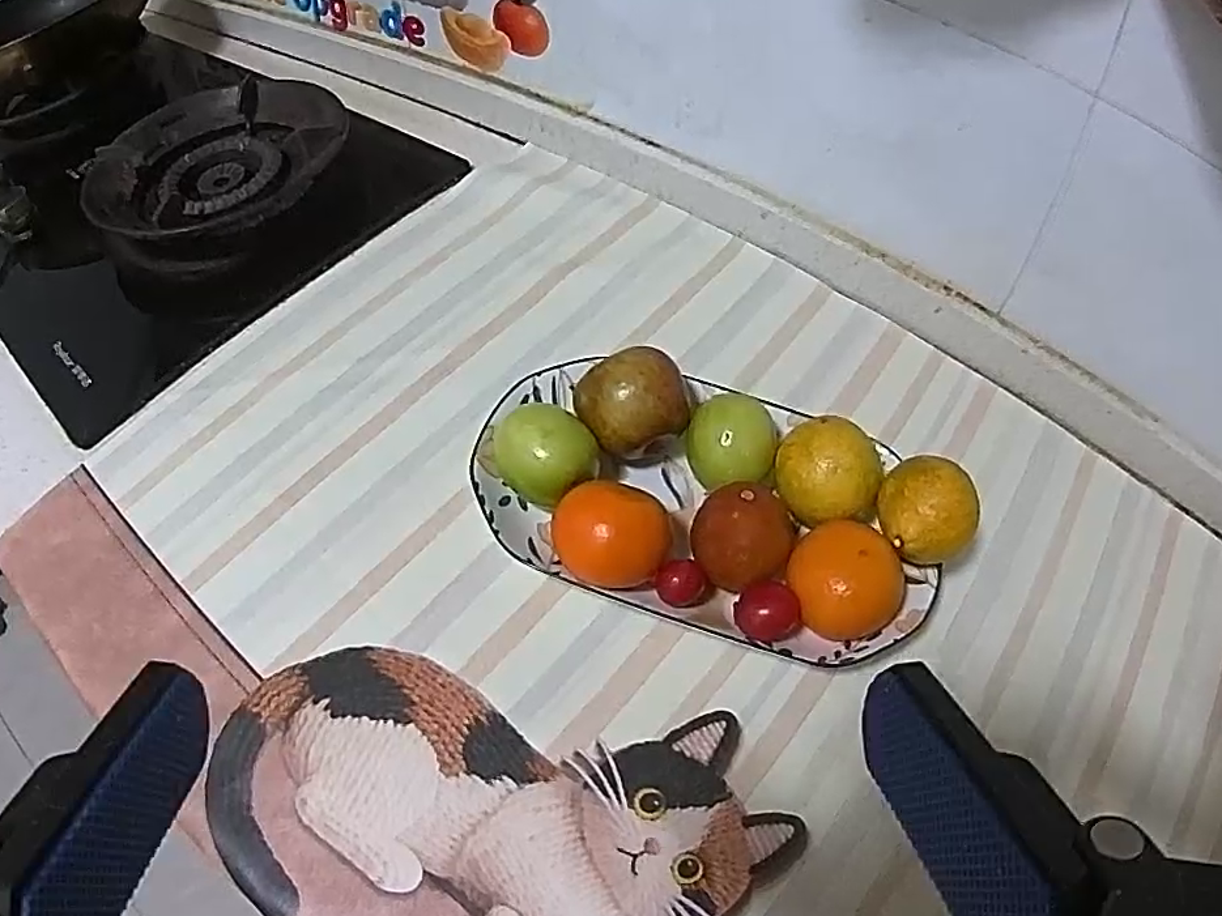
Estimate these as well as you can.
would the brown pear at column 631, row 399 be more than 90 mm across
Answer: no
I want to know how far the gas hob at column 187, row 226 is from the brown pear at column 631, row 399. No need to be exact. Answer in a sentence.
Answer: A string stretched from the gas hob at column 187, row 226 to the brown pear at column 631, row 399 would measure 412 mm.
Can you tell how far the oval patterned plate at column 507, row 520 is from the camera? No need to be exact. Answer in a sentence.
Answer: The camera depth at the oval patterned plate at column 507, row 520 is 445 mm.
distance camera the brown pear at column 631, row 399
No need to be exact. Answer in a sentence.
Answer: The brown pear at column 631, row 399 sits 438 mm from the camera.
